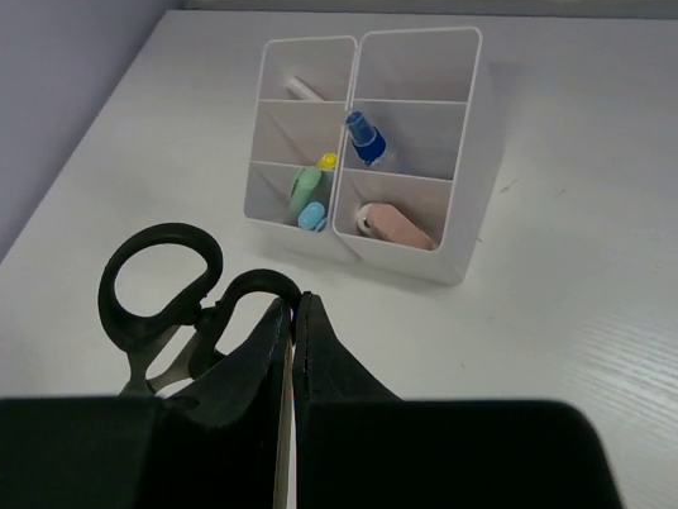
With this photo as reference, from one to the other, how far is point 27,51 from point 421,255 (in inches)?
25.77

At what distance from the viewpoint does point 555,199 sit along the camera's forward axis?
409 millimetres

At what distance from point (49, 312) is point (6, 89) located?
12.85 inches

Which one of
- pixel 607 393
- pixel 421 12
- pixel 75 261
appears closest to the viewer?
pixel 607 393

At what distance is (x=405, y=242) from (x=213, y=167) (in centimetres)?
30.1

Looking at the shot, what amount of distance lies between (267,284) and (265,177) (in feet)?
1.105

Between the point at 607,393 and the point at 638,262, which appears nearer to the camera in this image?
the point at 607,393

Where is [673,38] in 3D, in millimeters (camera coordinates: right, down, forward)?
(280, -181, 422)

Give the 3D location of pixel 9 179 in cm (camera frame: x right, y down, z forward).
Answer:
(-48.9, -11.1, 71.1)

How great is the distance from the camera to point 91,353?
55.7 cm

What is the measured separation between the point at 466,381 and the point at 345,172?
18.4 cm

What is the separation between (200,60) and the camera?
0.703m

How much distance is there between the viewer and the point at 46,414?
0.032 meters

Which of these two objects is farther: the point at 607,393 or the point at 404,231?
the point at 404,231

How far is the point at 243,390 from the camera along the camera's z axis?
3.14 inches

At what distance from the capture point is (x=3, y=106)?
67.4 cm

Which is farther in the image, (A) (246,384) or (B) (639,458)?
(B) (639,458)

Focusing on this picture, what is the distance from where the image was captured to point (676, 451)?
31.5 cm

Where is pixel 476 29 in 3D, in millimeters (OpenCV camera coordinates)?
(93, -152, 337)

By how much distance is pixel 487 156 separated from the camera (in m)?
0.401

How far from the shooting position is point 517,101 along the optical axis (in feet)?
1.509

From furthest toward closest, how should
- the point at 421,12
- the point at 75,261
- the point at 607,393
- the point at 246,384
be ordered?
the point at 75,261, the point at 421,12, the point at 607,393, the point at 246,384

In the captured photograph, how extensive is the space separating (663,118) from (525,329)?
0.202 meters
